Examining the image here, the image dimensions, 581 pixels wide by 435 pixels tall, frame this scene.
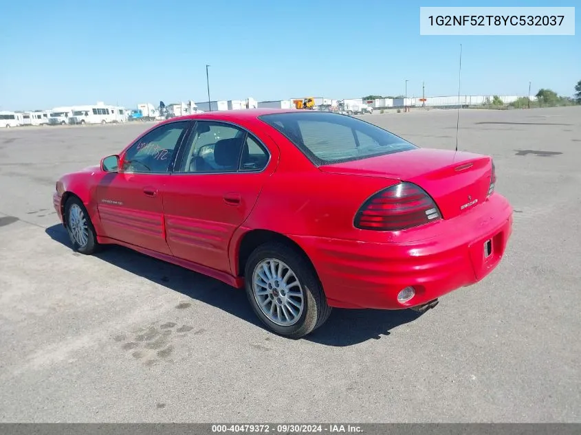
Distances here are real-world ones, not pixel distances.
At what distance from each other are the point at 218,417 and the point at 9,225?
587 centimetres

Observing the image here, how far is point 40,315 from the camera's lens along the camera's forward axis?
3.84 meters

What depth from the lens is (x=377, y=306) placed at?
9.26ft

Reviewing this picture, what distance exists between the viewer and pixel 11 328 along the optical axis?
11.8 feet

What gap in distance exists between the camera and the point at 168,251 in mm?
4102

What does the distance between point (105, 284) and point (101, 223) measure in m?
0.74

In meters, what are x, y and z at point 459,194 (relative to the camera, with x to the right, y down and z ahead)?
(1.08, -0.15, 2.96)

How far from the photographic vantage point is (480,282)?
13.4 feet

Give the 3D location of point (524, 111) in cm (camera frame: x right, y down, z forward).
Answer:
(2679, -1210, 5284)

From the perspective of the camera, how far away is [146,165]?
4.30m

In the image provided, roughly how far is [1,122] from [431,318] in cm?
8546

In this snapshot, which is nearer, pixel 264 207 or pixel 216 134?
pixel 264 207

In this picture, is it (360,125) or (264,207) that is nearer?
(264,207)

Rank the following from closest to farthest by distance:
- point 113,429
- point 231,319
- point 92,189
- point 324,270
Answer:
point 113,429
point 324,270
point 231,319
point 92,189

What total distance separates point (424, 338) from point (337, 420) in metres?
1.06

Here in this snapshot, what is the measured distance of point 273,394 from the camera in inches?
105

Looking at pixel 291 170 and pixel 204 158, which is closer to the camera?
pixel 291 170

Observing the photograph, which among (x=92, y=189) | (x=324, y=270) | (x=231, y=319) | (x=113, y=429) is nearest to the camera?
(x=113, y=429)

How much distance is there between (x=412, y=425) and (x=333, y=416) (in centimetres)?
41

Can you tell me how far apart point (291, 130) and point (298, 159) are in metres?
0.41

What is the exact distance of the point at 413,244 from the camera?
266 centimetres

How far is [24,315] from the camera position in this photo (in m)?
3.84

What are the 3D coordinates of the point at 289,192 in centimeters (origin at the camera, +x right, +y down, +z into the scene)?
(-1, -16, 304)
